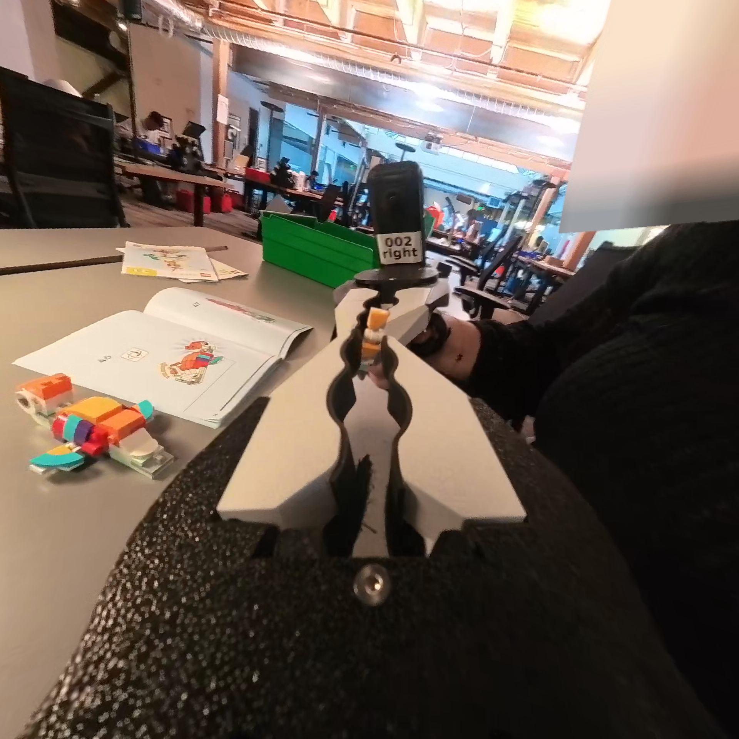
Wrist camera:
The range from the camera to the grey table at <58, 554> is 150 mm.
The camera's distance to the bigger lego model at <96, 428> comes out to 187 mm.
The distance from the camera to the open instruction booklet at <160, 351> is 297 mm.
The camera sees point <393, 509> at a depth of 221 mm.
